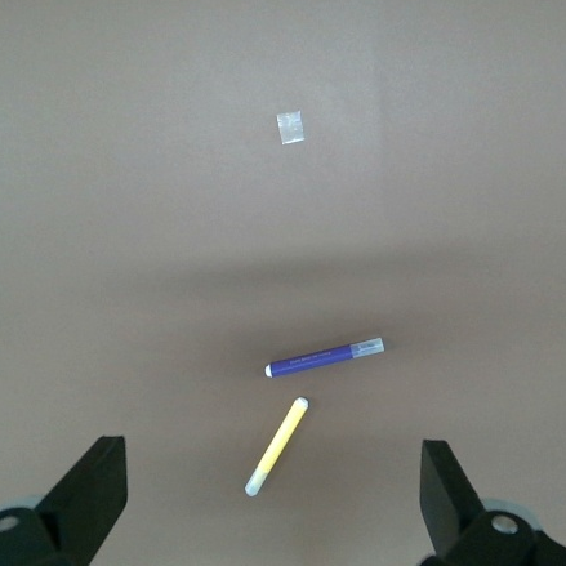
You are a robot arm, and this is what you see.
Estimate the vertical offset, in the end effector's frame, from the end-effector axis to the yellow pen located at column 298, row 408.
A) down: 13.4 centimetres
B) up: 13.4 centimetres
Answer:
A)
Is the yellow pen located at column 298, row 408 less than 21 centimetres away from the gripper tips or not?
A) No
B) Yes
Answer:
A)
